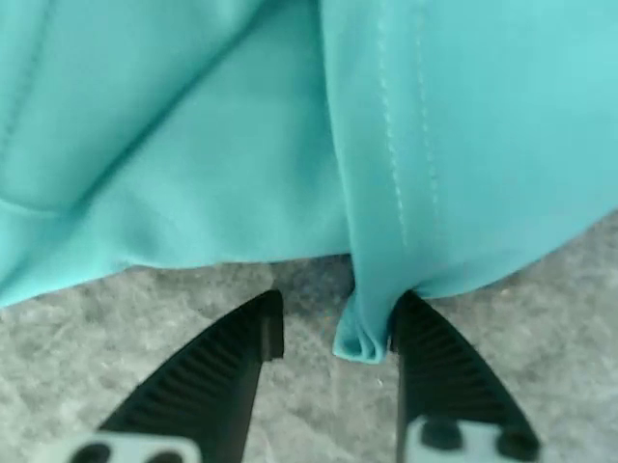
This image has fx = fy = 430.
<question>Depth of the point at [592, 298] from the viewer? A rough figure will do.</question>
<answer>12 cm.</answer>
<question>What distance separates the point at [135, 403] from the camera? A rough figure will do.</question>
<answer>8 cm.</answer>
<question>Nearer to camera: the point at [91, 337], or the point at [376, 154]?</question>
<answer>The point at [376, 154].</answer>
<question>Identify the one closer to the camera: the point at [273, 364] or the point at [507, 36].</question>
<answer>The point at [507, 36].</answer>
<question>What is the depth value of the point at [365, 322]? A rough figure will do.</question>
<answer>12 cm.</answer>
